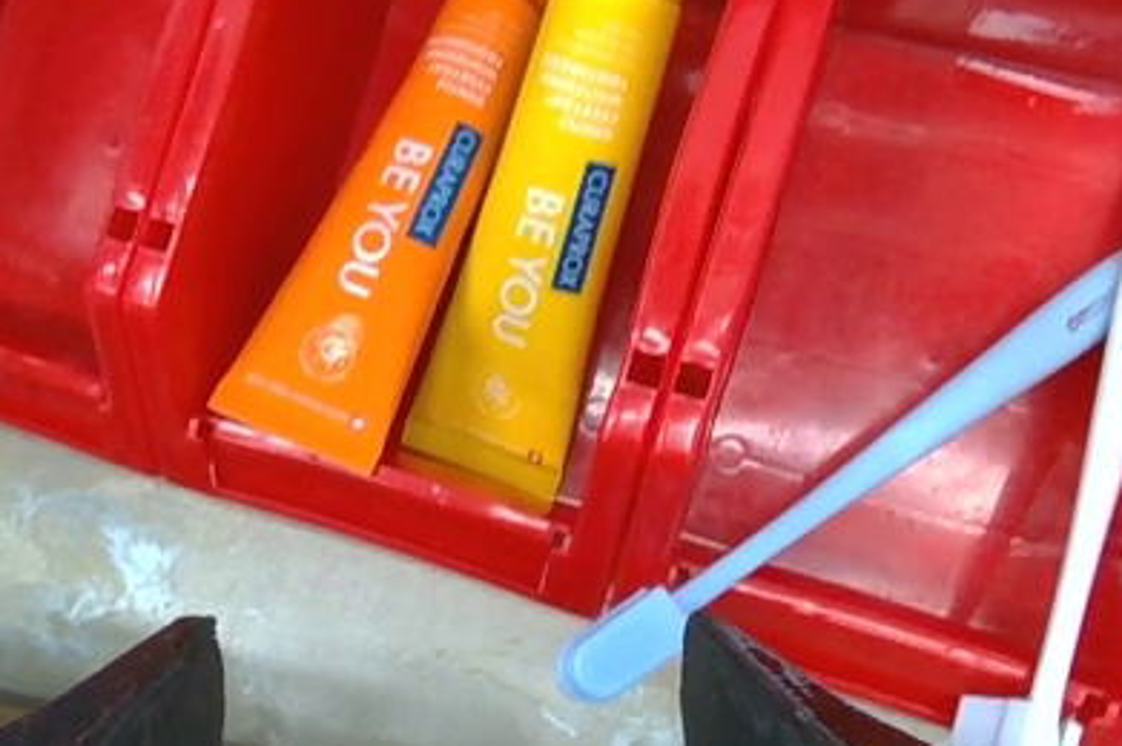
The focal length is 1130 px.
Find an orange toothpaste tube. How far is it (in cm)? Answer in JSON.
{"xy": [317, 380], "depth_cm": 27.7}
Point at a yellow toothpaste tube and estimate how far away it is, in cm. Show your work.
Position in the image: (503, 385)
Edge pixels: (504, 158), (626, 198)
Apparent span = sqrt((626 - 504)^2 + (198 - 158)^2) = 128 px
Actual span ≈ 3.1 cm
Depth = focal length * actual span / apparent span = 1130 * 3.1 / 128 = 27.4 cm
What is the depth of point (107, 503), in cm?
33.5
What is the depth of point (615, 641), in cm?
23.7
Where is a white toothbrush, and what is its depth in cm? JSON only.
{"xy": [1020, 738], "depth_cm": 23.4}
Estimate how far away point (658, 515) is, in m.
0.24
